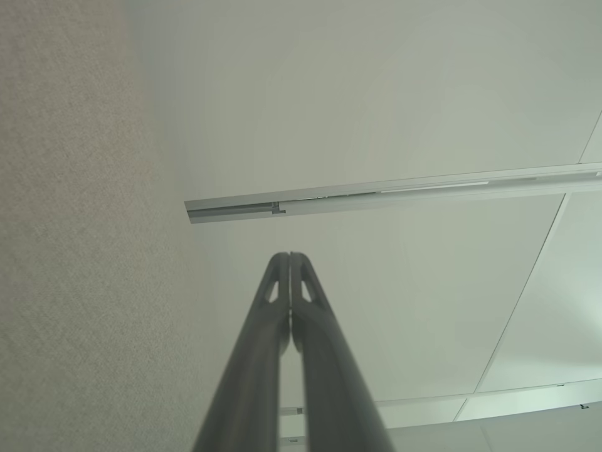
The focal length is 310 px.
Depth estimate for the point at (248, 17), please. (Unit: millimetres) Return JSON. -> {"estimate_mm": 412}
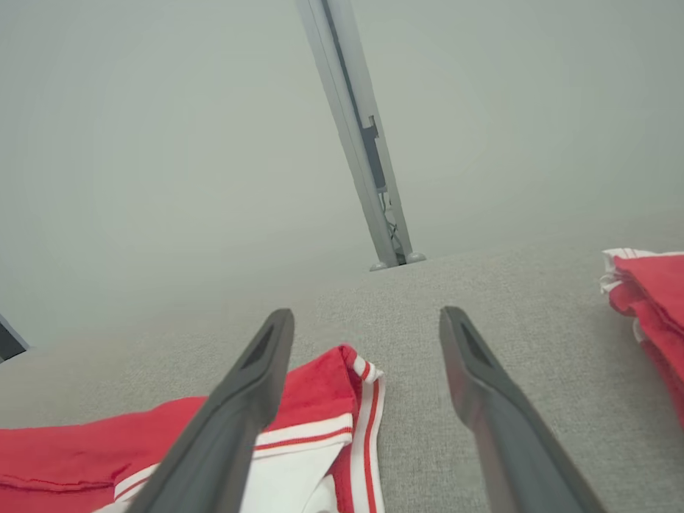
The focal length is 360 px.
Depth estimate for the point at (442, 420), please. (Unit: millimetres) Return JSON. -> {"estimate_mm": 204}
